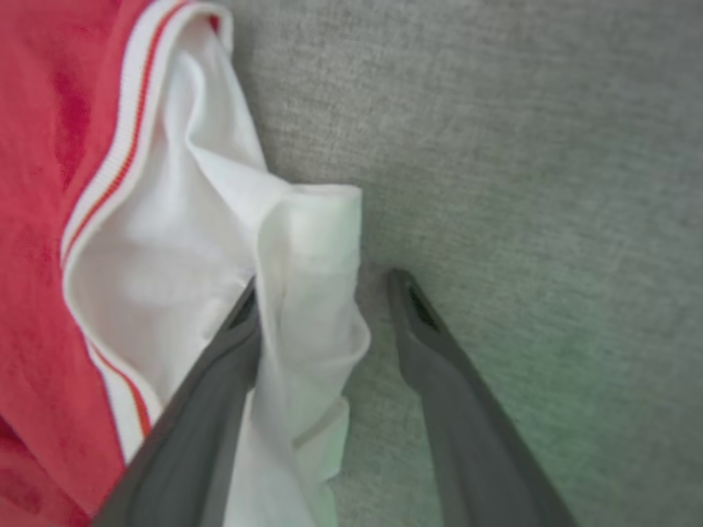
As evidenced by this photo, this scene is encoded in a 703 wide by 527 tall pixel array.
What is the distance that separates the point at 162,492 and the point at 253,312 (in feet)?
0.13

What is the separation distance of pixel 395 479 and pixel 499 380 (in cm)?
4.5

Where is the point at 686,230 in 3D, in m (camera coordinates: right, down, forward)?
(0.070, -0.007, 0.076)

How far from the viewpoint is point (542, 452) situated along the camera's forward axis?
95mm

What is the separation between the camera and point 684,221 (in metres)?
0.08

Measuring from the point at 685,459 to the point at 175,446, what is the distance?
11.9 centimetres

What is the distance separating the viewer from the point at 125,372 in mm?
93

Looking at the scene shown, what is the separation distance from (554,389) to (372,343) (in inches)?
1.79

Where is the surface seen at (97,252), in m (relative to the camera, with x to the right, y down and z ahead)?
(-0.065, -0.003, 0.087)

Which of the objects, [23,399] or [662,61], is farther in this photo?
[23,399]

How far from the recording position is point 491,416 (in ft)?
0.22

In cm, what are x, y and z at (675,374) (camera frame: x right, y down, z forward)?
(7.5, 2.6, 8.5)

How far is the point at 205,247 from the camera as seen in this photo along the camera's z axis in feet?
0.30

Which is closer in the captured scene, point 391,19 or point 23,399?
point 391,19

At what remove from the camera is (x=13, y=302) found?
0.10 meters

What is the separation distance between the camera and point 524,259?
83 millimetres

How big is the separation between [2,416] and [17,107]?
0.349 feet

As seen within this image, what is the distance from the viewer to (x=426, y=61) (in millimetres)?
76

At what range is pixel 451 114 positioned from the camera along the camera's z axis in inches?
3.05
